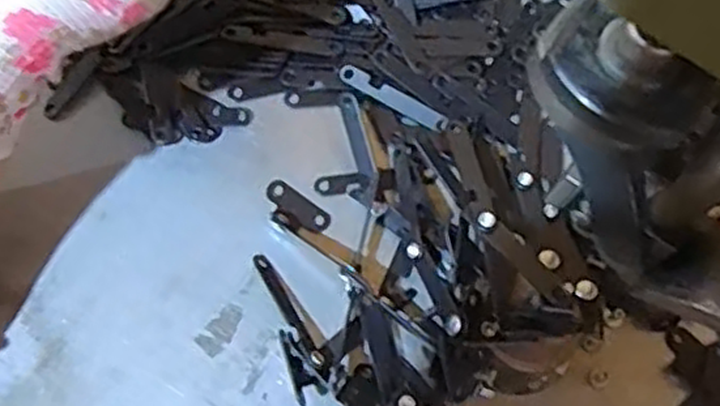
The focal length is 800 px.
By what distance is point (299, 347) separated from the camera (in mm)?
298

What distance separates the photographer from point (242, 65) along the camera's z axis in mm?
343

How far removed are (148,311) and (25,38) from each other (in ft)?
0.386

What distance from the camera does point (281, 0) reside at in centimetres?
34.8

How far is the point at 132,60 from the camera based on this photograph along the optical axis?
33.7 centimetres

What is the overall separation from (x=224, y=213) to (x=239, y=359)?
0.059m

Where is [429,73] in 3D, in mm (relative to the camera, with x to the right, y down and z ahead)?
(30, -56, 349)

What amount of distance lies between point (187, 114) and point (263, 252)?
6.8 cm

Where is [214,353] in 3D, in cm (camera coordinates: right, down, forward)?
(-5.5, 5.7, 30.5)

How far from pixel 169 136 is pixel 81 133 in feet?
0.121

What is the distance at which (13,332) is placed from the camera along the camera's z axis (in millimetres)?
301

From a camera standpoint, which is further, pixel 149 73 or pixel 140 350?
pixel 149 73

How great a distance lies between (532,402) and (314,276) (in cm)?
9.8

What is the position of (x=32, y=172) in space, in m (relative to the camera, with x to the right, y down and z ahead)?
(-0.133, -0.012, 0.323)

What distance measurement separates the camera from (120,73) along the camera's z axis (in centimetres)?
33.7

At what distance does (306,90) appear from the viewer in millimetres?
348

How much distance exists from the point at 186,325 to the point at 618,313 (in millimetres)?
170

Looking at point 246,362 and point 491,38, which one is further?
point 491,38

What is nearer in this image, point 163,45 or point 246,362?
point 246,362

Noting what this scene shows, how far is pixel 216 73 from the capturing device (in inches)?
13.49

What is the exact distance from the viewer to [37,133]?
32.8 cm
